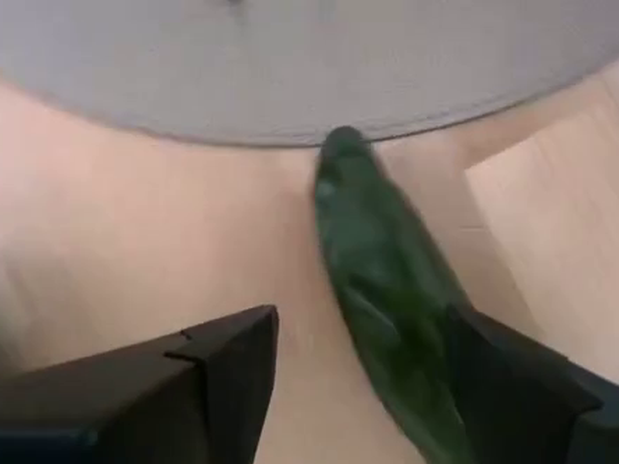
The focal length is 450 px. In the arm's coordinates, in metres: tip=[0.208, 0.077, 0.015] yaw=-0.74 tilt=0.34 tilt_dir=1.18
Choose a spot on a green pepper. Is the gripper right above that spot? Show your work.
Green pepper: pixel (396, 287)
Spot straight below the gripper: (357, 315)
Gap right in the picture ≈ 0.010 m
Gap up in the picture ≈ 0.008 m
Picture right, in the arm's axes = (cos(yaw), sin(yaw)) = (cos(-0.74), sin(-0.74)) = (0.738, -0.674)
Picture up, in the arm's axes = (-sin(yaw), cos(yaw)) = (0.674, 0.738)
Move = gap right * picture right + gap up * picture up = 0.010 * (0.738, -0.674) + 0.008 * (0.674, 0.738) = (0.013, -0.001) m
Target = tip + move = (0.208, 0.077) + (0.013, -0.001) = (0.221, 0.076) m
Length of the move = sqrt(0.013^2 + (-0.001)^2) = 0.013 m
Lined up (within 0.02 m)? 0.013 < 0.02, so yes
